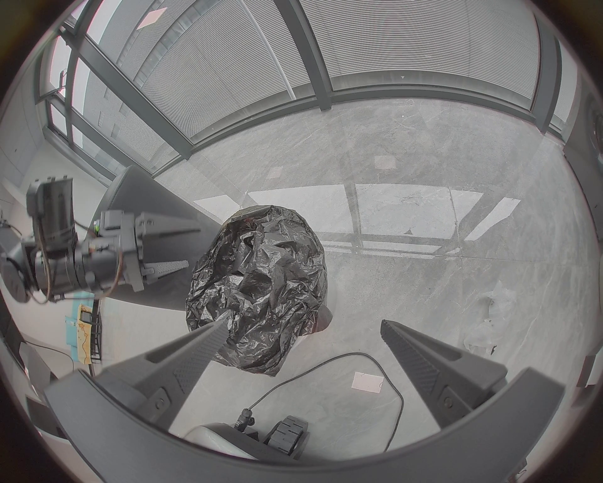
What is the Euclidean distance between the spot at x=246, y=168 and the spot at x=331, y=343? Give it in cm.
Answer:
88.3
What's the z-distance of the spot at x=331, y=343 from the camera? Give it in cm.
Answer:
37.0
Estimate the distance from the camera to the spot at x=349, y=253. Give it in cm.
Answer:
44.4
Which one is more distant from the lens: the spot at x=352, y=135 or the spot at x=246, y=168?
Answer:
spot at x=246, y=168
